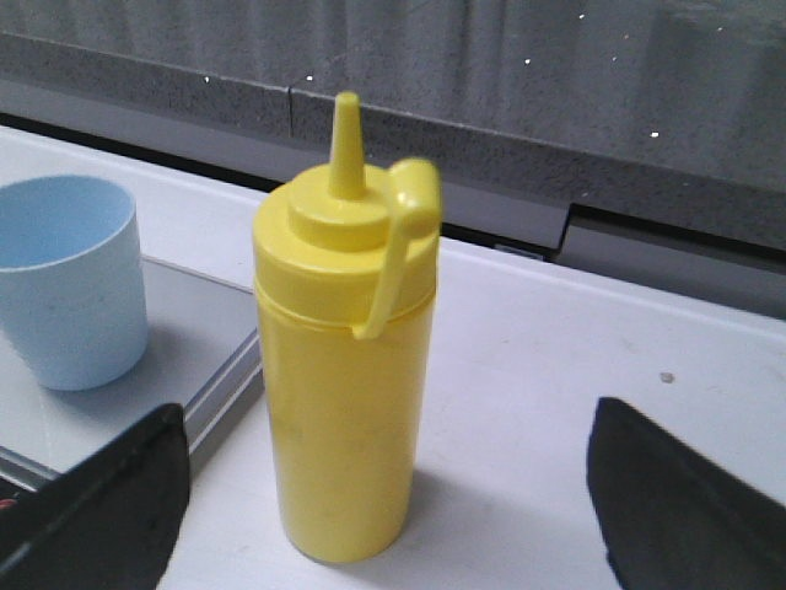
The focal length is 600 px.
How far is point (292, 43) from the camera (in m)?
0.549
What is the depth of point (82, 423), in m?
0.284
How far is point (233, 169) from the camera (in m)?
0.533
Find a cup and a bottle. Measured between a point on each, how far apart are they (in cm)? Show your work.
Cup: at (71, 288), depth ≈ 25.1 cm
Bottle: at (345, 234), depth ≈ 17.5 cm
Gap in the image plane ≈ 11.9 cm
Depth gap = 25.1 − 17.5 = 7.6 cm
Total distance = √(gap in the image plane² + depth gap²) = √(11.9² + 7.6²) = 14.1 cm
